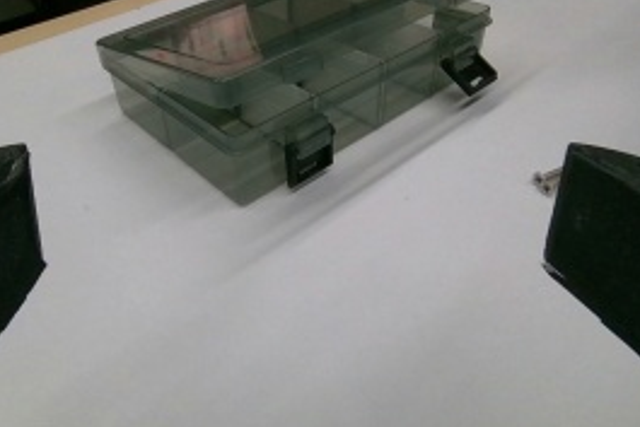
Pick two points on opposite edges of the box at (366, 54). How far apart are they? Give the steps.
True size ~ 20.7 cm
Edges: (148, 129), (488, 13)
Size in the image = sqrt((488 - 148)**2 + (129 - 13)**2) = 359 px
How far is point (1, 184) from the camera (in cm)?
8.0
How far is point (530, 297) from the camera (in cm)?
19.3
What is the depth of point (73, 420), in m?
0.169
